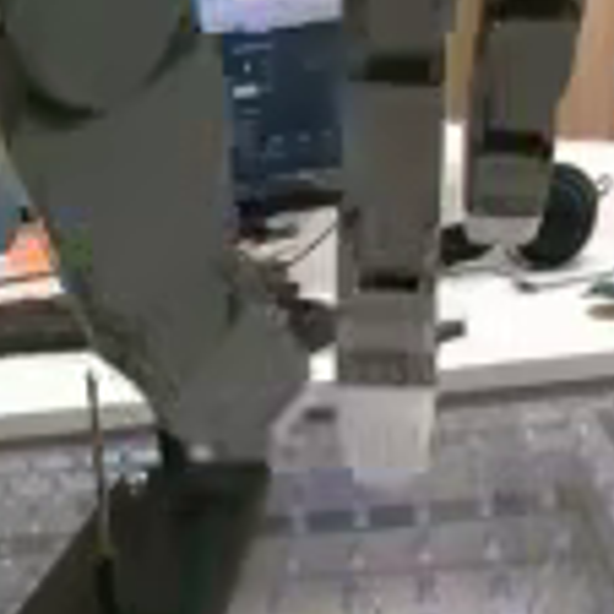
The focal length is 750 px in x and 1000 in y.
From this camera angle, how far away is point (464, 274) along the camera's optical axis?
948 mm

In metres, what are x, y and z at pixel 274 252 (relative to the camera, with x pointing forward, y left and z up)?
(1.225, 0.051, 0.067)

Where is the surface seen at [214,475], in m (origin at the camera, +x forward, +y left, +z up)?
(0.326, 0.039, -0.055)

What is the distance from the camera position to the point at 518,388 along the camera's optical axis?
65.7 centimetres

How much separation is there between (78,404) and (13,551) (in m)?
0.403

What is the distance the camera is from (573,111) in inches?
93.68

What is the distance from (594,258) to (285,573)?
2.546 ft

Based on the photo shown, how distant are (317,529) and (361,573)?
35 mm

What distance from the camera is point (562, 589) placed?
0.233 metres

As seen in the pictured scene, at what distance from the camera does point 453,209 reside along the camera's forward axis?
3.435ft

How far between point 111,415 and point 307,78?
461 mm

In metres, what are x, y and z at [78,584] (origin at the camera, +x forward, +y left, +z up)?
(0.260, 0.077, -0.071)

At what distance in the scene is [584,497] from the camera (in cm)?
28.1

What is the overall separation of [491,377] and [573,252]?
13.05 inches

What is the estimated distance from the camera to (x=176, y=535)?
28.2cm

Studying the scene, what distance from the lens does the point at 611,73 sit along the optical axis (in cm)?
234.8

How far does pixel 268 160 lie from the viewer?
1008 millimetres
